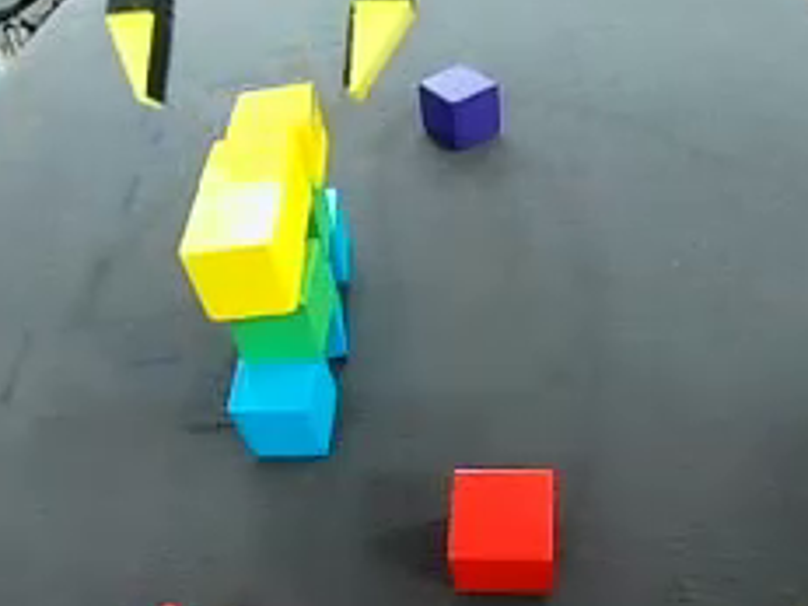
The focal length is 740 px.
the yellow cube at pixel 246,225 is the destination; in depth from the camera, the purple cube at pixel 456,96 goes closer
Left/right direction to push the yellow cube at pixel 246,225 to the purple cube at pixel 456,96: right.
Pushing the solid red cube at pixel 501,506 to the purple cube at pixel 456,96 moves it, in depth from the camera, farther
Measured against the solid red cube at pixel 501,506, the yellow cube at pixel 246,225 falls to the left in the image.
